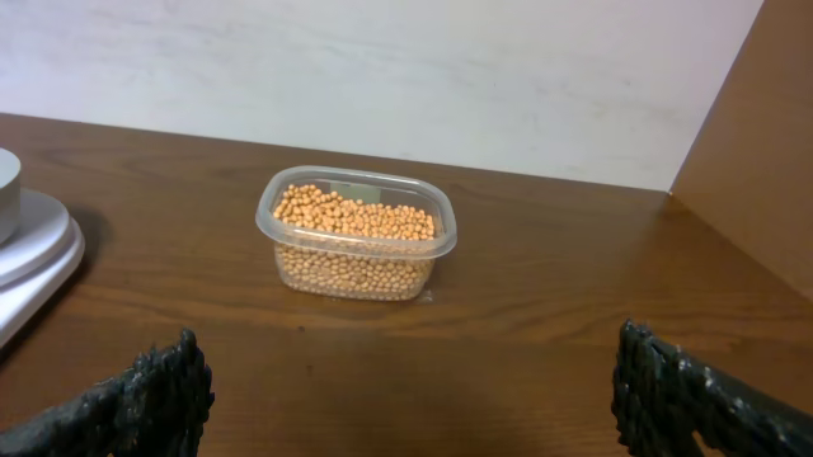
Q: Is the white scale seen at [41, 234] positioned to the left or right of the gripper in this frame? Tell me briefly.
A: Left for the white scale.
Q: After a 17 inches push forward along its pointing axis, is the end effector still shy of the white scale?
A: no
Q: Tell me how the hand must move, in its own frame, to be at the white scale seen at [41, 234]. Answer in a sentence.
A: Move the gripper 10.5 inches to the left, 2.3 inches down and 7.8 inches forward.
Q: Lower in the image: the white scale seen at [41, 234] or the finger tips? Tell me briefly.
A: In the image, the finger tips appear lower than the white scale seen at [41, 234].
